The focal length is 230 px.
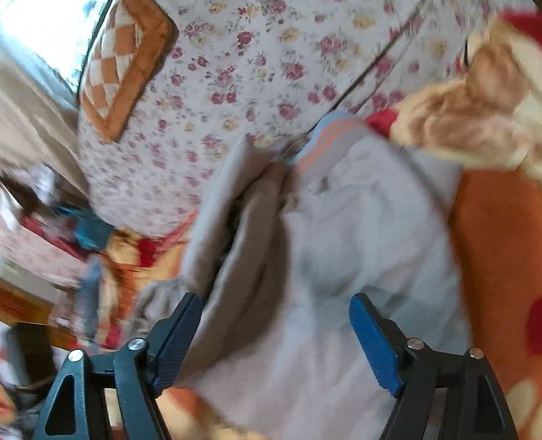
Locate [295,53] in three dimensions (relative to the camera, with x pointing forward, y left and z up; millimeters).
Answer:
(256, -33, 228)

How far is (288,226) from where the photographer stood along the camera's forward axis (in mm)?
191

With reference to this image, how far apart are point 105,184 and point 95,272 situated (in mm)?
335

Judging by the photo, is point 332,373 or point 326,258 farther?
point 326,258

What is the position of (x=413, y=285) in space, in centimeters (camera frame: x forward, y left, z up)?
(10.1, -7.4, -3.3)

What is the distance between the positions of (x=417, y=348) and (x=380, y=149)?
13.5 centimetres

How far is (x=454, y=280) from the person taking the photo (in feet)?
0.290

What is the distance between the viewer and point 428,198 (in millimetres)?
113

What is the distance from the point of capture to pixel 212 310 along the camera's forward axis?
14.9 cm

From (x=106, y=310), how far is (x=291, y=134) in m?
0.720

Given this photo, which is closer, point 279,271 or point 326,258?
point 326,258

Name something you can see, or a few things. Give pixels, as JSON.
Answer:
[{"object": "orange checkered cushion", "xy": [126, 55]}]

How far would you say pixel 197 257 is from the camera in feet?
0.553

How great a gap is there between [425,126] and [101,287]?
2.992ft

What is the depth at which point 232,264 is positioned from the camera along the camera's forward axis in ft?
0.534

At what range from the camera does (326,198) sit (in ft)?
0.585

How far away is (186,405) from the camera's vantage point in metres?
0.241

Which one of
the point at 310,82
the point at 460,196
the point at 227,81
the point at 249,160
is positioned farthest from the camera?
the point at 227,81
